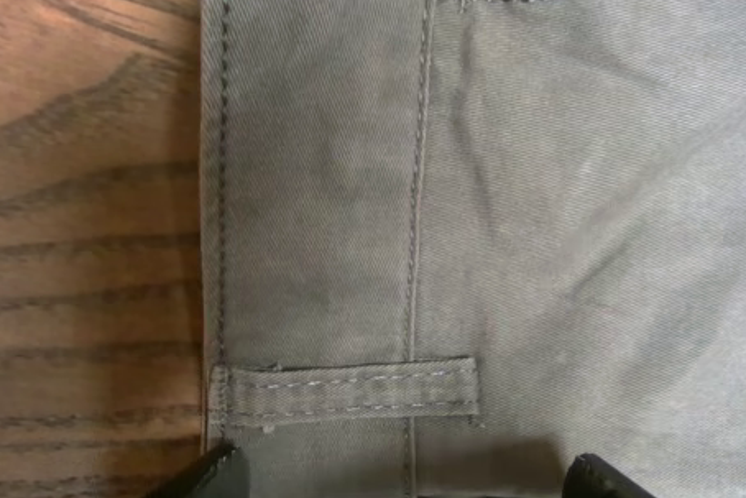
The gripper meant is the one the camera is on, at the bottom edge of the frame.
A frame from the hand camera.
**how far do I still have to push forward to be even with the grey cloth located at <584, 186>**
35 mm.

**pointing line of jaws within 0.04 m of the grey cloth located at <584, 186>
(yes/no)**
No.

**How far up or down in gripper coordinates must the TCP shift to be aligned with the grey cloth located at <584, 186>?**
43 mm up.

